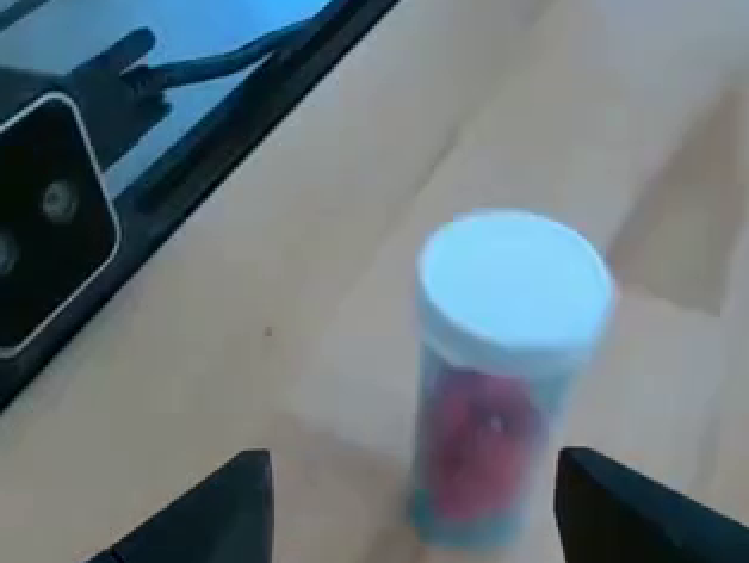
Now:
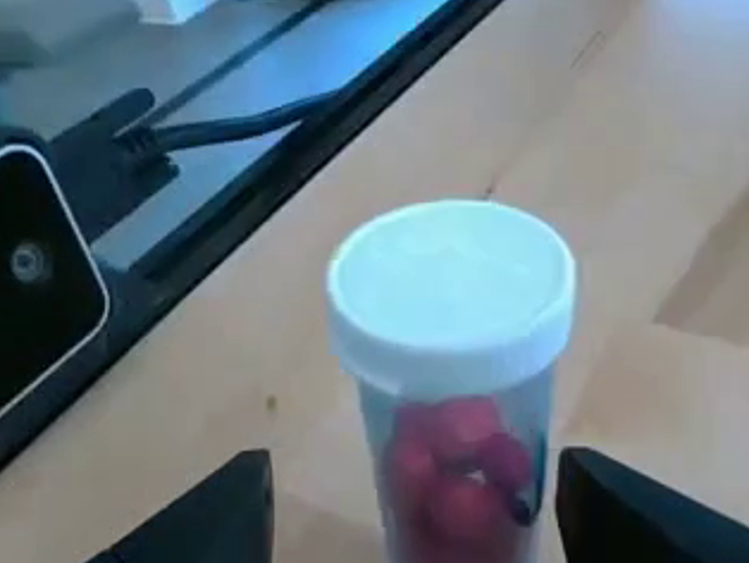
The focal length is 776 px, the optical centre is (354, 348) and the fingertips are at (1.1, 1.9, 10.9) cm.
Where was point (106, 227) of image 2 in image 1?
[110, 162]
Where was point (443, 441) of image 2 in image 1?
[480, 401]
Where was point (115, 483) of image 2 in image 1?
[135, 400]
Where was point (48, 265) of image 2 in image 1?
[73, 203]
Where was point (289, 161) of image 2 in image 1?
[260, 97]
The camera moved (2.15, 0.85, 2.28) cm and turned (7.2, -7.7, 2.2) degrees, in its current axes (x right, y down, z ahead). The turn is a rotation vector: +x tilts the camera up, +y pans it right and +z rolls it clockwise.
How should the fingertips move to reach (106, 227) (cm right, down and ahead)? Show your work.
In image 1: (110, 162)
Lens distortion: small
Corrected for the turn = (110, 162) rotated by (-7.2, 7.7, -2.2) degrees = (220, 274)
Shift in x = 220 - 106 = 114 px
Pixels from centre = 220 - 354 = -134 px
Depth = (focal length * move right - pixels from centre * move ahead) / shift = (776 * 2.15 - (-134) * 2.28) / 114 = (1668.4 - (-305.52)) / 114 = 1973.92 / 114 = 17.3 cm
Right of the camera = (x - centre x) * depth / focal length = (106 - 354) * 17.3 / 776 = -5.5 cm
Down from the camera = (y - centre y) * depth / focal length = (227 - 348) * 17.3 / 776 = -2.7 cm
From the fingertips = (right, down, depth) - fingertips = (-5.5, -2.7, 17.3) - (1.1, 1.9, 10.9) = (-6.6, -4.6, 6.4) cm
If I closed now, would that point be between the fingertips? no
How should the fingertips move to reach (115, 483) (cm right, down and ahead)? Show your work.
In image 1: (135, 400)
Lens distortion: small
Corrected for the turn = (135, 400) rotated by (-7.2, 7.7, -2.2) degrees = (245, 503)
Shift in x = 245 - 115 = 130 px
Pixels from centre = 245 - 354 = -109 px
Depth = (focal length * move right - pixels from centre * move ahead) / shift = (776 * 2.15 - (-109) * 2.28) / 130 = (1668.4 - (-248.52)) / 130 = 1916.92 / 130 = 14.7 cm
Right of the camera = (x - centre x) * depth / focal length = (115 - 354) * 14.7 / 776 = -4.5 cm
Down from the camera = (y - centre y) * depth / focal length = (483 - 348) * 14.7 / 776 = 2.6 cm
From the fingertips = (right, down, depth) - fingertips = (-4.5, 2.6, 14.7) - (1.1, 1.9, 10.9) = (-5.6, 0.7, 3.8) cm
If I closed now, would that point be between the fingertips? no
